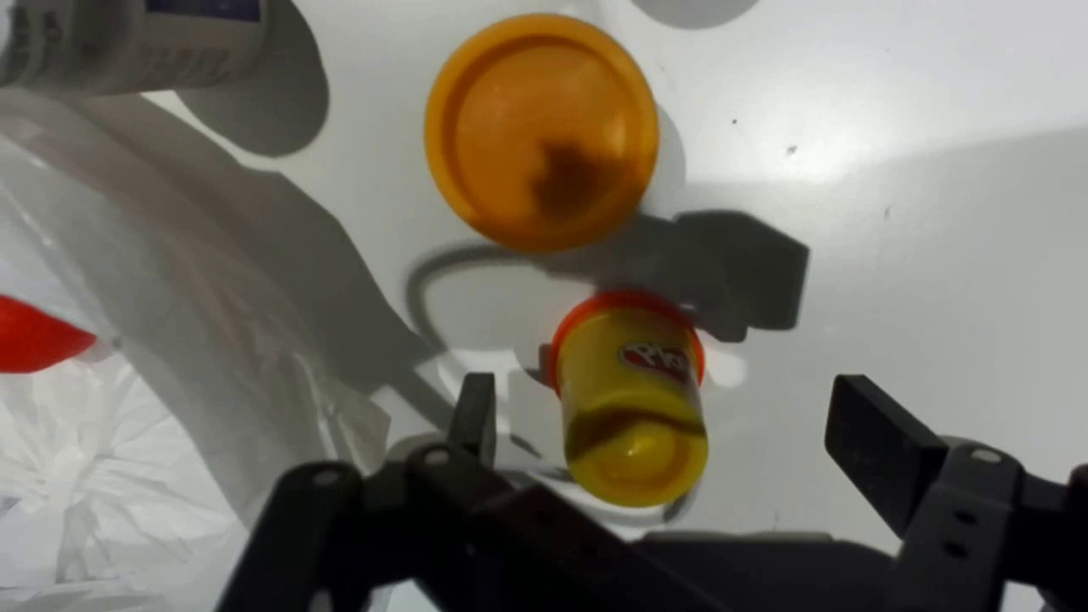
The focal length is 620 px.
What distance is the red lid from the camera at? [metres] No need to be exact. Answer in a sentence.
The camera sees the red lid at a depth of 0.20m.
From this photo, how wide is the yellow cup? [metres] No need to be exact. Answer in a sentence.
Side to side, the width of the yellow cup is about 0.04m.
Estimate how far the yellow cup @ [634, 408] lies from the red lid @ [627, 303] in the physical scene. [metres] No need to be exact. Answer in a sentence.
The distance of the red lid from the yellow cup is about 0.05m.
